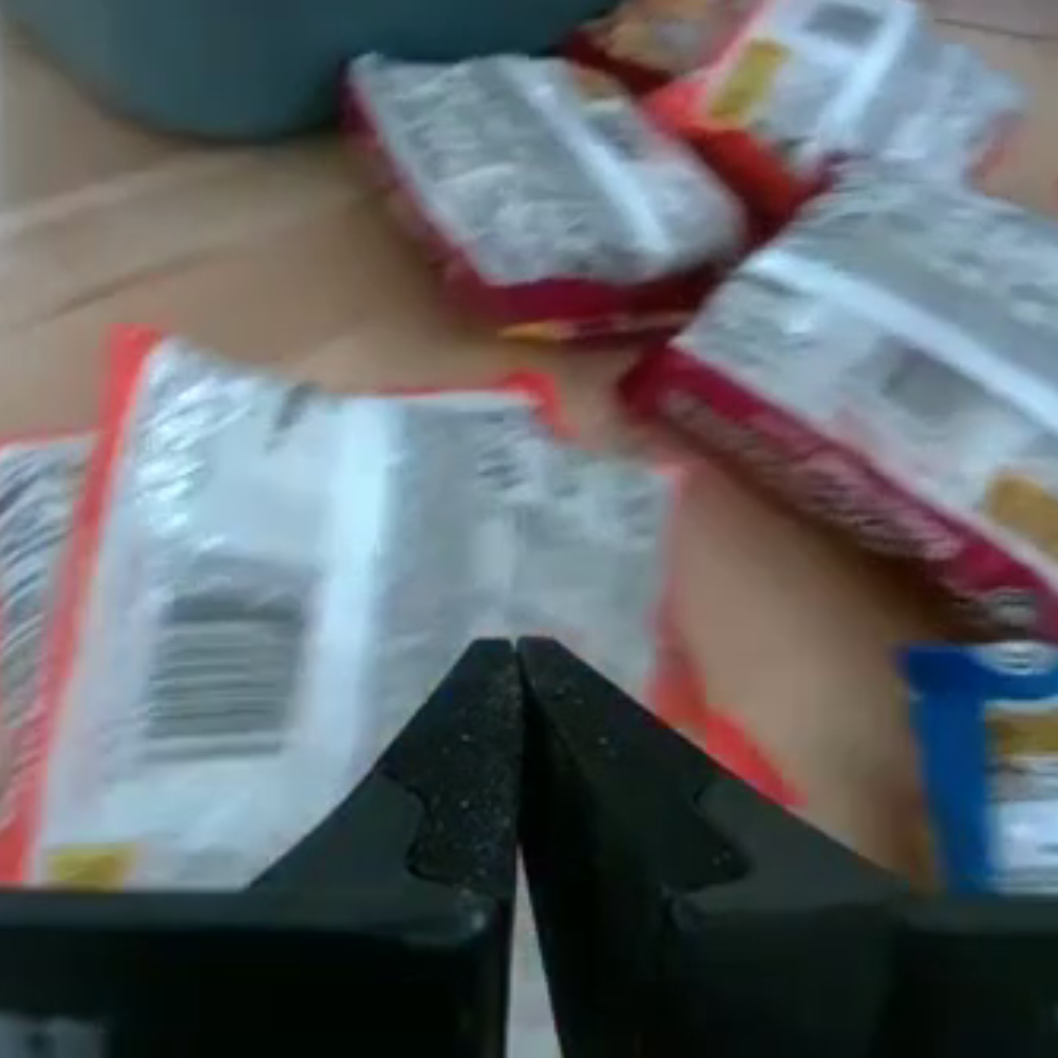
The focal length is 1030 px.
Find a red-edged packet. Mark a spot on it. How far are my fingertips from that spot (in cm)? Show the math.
Where the fingertips would meet: pixel (506, 679), depth ≈ 11.0 cm
Red-edged packet: pixel (574, 220), depth ≈ 28.6 cm
Ahead = object depth - fingertip depth = 28.6 - 11.0 = 17.6 cm
Right of the fingertips ≈ 3.5 cm
Down from the fingertips ≈ -9.7 cm
Distance = sqrt(ahead^2 + right^2 + down^2) = sqrt(17.6^2 + 3.5^2 + (-9.7)^2) = 20.4 cm
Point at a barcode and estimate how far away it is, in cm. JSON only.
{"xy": [841, 23], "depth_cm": 34.3}
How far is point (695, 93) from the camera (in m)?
0.328
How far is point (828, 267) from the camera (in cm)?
26.1
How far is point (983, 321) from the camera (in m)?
0.249
